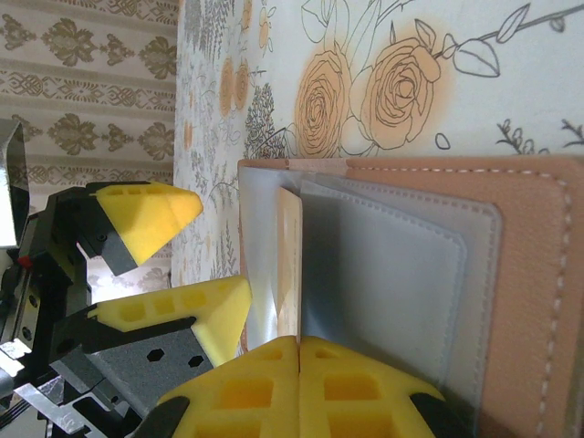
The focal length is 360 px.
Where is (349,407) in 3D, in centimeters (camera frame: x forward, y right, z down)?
(6.0, 0.9, 3.2)

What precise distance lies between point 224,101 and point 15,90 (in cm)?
49.8

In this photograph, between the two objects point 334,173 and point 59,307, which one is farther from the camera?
point 59,307

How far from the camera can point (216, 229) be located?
28.0 cm

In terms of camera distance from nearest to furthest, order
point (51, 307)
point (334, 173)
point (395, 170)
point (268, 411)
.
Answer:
point (268, 411)
point (395, 170)
point (334, 173)
point (51, 307)

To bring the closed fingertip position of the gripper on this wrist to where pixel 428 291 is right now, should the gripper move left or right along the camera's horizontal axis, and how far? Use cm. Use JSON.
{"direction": "right", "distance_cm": 2.7}

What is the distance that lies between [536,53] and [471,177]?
22 mm

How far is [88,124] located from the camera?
0.597 m

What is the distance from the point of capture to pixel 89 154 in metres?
0.610

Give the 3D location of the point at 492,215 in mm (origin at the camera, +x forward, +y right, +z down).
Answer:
(60, 34, 0)

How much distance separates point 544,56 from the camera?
5.5 centimetres

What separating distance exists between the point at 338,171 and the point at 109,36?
630 mm

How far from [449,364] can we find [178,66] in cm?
56.6

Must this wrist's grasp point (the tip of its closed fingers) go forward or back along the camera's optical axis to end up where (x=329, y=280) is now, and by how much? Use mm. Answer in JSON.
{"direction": "forward", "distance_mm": 19}

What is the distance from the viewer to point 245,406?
7.3 centimetres

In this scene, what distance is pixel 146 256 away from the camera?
0.244 m

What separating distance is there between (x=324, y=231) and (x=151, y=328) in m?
0.073

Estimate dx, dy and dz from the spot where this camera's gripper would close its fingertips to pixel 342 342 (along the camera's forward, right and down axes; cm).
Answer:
(1.1, 1.3, 0.1)

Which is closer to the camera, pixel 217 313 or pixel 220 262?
pixel 217 313

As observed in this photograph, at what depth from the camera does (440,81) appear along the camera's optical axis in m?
0.074

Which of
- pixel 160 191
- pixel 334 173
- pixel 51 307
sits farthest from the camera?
pixel 160 191

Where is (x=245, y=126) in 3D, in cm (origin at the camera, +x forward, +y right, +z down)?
(20.4, -2.8, -5.3)

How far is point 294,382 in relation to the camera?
6.8 centimetres

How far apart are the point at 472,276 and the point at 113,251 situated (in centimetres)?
22.5

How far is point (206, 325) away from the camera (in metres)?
0.134

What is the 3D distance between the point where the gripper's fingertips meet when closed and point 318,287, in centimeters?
2.9

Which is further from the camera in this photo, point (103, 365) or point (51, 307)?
point (51, 307)
